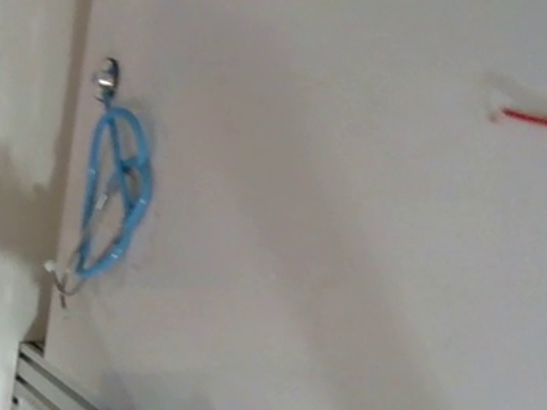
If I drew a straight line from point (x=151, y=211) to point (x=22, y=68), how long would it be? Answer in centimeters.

My estimate is 30.2 cm.

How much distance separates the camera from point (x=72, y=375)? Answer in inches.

Around 25.3 in.

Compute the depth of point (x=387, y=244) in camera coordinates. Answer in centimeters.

Looks like 36.9 cm.

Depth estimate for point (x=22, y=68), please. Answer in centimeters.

72.9 cm or so.

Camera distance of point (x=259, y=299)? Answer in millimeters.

Estimated at 443 mm.

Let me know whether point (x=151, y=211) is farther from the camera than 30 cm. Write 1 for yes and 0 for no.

1

